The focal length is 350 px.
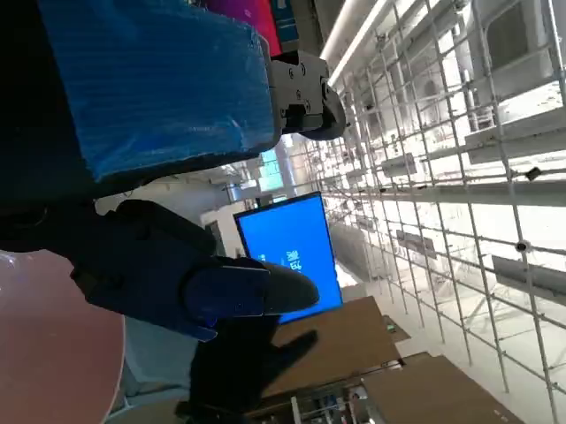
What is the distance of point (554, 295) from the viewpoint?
2487mm

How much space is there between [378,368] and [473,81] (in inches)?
104.65

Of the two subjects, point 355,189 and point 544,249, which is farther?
point 355,189

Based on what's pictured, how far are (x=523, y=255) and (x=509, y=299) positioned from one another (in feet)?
1.909

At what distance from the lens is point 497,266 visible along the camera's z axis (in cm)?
302.1

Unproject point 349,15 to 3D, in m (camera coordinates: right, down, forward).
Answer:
(0.812, -2.383, 4.120)

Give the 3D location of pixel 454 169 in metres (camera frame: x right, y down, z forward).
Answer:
(1.641, -0.430, 3.287)

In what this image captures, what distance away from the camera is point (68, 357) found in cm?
30.1

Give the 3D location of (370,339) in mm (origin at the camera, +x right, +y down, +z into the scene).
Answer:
(871, 1228, 3379)

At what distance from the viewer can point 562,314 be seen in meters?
2.556

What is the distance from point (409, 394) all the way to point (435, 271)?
5.125ft

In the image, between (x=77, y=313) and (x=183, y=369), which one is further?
(x=183, y=369)

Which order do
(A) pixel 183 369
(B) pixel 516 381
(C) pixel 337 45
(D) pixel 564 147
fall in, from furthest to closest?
(C) pixel 337 45
(B) pixel 516 381
(D) pixel 564 147
(A) pixel 183 369

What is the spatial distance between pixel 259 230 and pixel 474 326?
3.152m

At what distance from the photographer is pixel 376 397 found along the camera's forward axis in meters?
2.901

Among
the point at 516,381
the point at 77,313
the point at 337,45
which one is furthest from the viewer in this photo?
the point at 337,45

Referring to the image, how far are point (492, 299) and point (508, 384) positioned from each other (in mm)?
719

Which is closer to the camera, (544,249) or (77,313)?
(77,313)

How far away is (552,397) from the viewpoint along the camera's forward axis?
259.5 centimetres

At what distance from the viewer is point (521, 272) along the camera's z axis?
108.75 inches

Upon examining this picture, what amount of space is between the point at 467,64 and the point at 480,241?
1563mm

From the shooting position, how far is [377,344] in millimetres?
3354

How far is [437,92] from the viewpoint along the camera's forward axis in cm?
333.0
